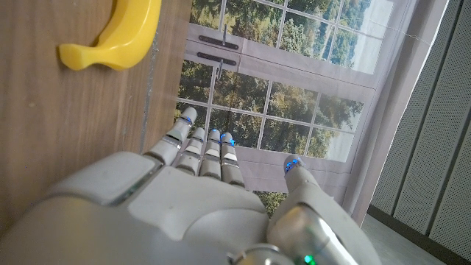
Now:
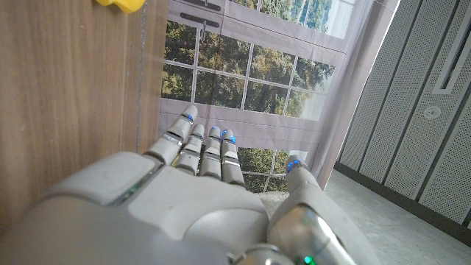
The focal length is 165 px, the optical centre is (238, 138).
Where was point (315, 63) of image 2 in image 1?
[340, 100]
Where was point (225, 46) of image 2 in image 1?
[242, 83]
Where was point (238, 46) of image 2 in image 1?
[255, 83]
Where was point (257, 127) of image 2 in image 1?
[274, 168]
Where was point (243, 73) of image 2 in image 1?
[261, 111]
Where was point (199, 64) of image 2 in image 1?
[213, 102]
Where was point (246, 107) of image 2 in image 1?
[262, 147]
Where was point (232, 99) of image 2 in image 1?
[248, 138]
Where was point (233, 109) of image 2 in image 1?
[248, 148]
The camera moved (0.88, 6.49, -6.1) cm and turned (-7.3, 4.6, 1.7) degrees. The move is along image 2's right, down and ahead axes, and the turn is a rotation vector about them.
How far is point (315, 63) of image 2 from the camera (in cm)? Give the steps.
In image 1: (340, 100)
Lens distortion: small, but non-square pixels can throw off triangulation
Estimated depth: about 69.5 cm
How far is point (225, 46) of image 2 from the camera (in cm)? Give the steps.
In image 1: (242, 83)
Lens distortion: small, but non-square pixels can throw off triangulation
Estimated depth: about 58.8 cm
